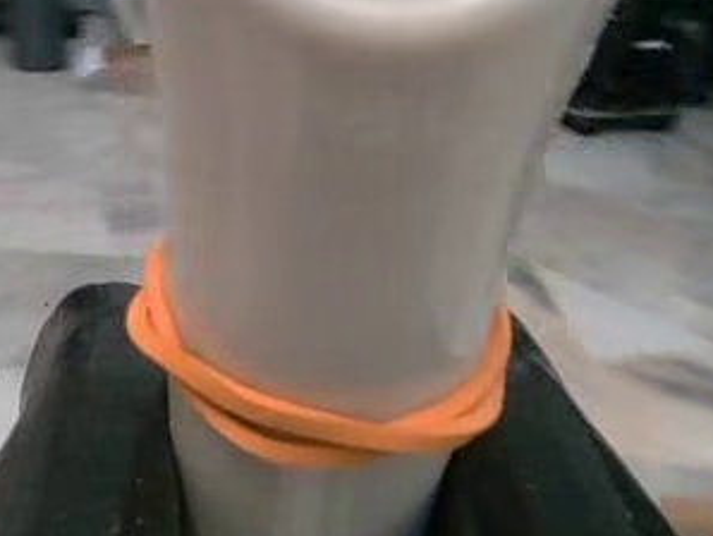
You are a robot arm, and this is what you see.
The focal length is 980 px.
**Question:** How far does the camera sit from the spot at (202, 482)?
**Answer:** It's roughly 68 millimeters from the lens.

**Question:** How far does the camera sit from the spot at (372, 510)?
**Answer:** It's roughly 69 millimeters from the lens.

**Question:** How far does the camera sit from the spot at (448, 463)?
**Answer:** It's roughly 80 millimeters from the lens.

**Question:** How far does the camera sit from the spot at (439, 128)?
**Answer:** It's roughly 64 millimeters from the lens.

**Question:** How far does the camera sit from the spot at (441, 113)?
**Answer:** It's roughly 63 millimeters from the lens.

